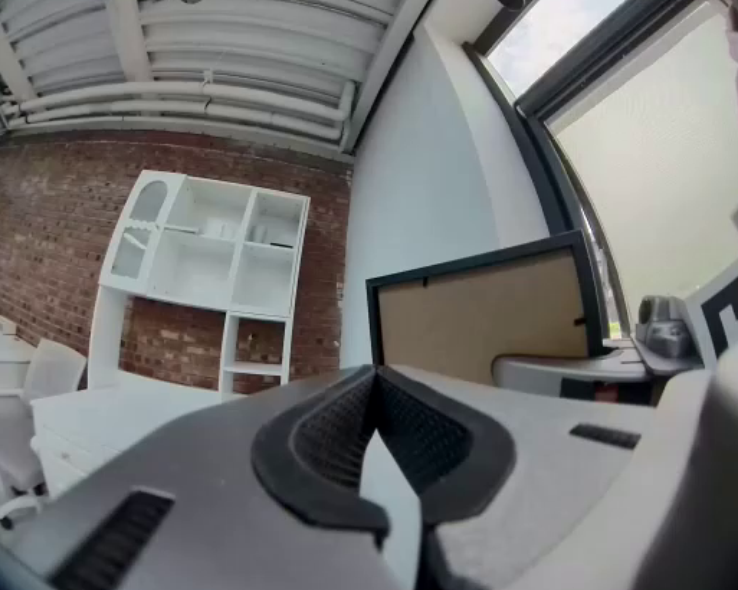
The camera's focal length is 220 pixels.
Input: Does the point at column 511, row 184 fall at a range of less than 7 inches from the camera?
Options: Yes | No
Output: No
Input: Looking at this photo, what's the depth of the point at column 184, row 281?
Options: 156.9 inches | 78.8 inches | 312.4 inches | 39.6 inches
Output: 39.6 inches
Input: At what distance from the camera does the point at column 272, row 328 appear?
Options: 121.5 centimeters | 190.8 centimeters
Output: 121.5 centimeters
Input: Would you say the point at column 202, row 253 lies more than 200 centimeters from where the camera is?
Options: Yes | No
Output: No
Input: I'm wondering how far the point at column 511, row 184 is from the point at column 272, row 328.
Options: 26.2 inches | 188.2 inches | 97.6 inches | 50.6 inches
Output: 50.6 inches
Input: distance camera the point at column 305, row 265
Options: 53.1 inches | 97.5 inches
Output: 53.1 inches
